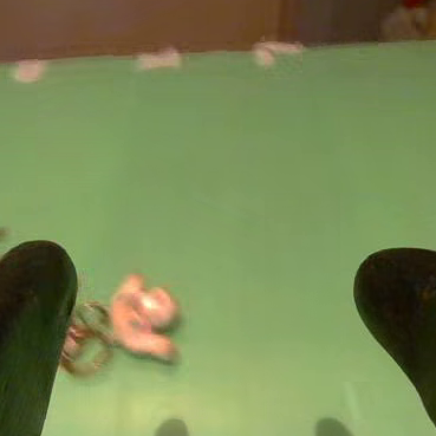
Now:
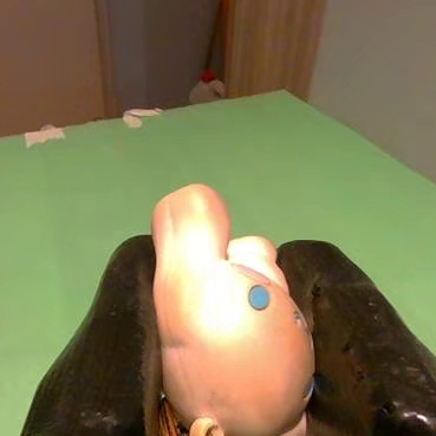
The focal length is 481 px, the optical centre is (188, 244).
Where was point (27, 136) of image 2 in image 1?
[140, 59]
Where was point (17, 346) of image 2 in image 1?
hidden
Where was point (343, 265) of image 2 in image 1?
on the gripper
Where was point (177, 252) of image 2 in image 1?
moved
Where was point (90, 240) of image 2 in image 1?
[152, 198]
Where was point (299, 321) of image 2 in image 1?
moved
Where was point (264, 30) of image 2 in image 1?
out of view
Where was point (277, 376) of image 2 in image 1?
moved
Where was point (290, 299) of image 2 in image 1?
moved
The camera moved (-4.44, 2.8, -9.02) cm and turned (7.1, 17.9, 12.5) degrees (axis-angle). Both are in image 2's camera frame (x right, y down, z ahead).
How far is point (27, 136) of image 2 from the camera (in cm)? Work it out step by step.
In image 1: (140, 59)
Lens distortion: small
Corrected for the turn = (140, 59) rotated by (-7.1, -17.9, -12.5) degrees = (-52, 143)
Parallax in x = -52 - 27 = -79 px
Pixels from centre = -52 - 188 = -240 px
Depth = (focal length × move right - pixels from centre × move ahead) / parallax = (481 × (-4.44) - (-240) × (-9.02)) / (-79) = (-2135.64 - 2164.8) / (-79) = -4300.44 / (-79) = 54.4 cm
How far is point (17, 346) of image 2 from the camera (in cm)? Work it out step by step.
In image 1: hidden, so can't triangulate
Depth ≈ 30.8 cm
